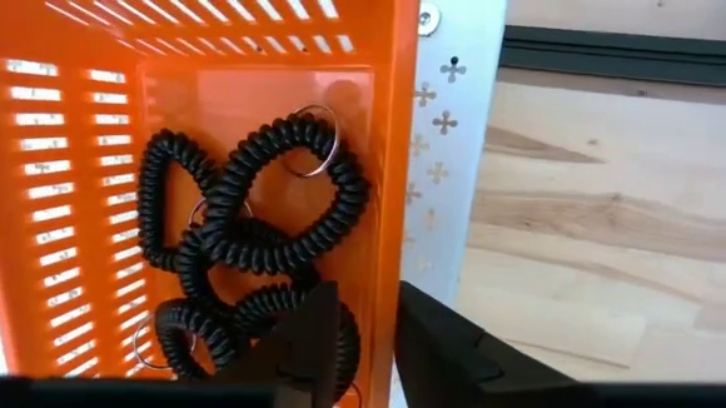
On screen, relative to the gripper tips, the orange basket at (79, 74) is higher.
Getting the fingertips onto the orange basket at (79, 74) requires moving 98 millimeters to the left, 56 millimeters up and 57 millimeters forward.
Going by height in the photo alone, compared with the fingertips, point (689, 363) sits lower.
